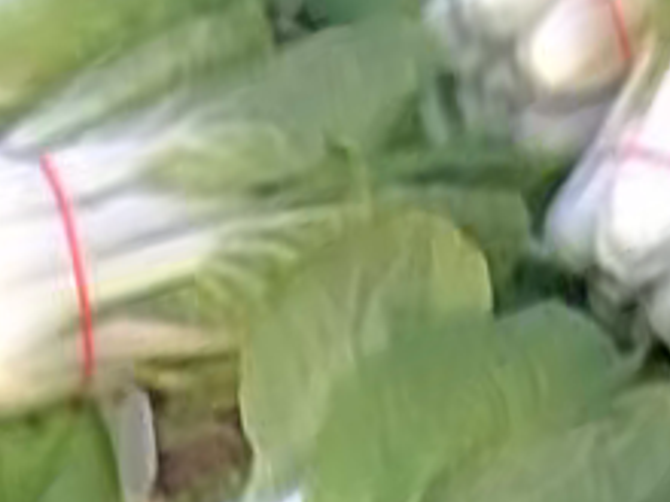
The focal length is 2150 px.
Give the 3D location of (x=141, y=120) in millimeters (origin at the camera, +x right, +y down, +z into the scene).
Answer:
(-85, -58, 946)

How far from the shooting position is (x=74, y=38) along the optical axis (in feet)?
3.321

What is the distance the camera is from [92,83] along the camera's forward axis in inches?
38.13

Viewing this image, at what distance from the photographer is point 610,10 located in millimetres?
1101

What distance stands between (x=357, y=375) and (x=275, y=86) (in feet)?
0.524

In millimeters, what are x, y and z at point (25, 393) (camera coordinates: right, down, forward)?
(-133, 62, 928)

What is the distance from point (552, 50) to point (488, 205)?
15.4 centimetres

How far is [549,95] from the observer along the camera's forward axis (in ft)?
3.568

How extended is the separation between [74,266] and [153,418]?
0.090 m

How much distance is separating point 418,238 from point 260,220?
0.072m

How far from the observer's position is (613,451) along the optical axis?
0.817 metres

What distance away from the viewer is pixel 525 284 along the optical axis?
1.010m

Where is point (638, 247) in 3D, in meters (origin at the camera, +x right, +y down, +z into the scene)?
(0.137, -0.001, 0.973)

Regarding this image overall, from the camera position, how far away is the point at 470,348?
85.5 centimetres

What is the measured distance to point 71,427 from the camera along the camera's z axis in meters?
0.946

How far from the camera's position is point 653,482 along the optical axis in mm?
823
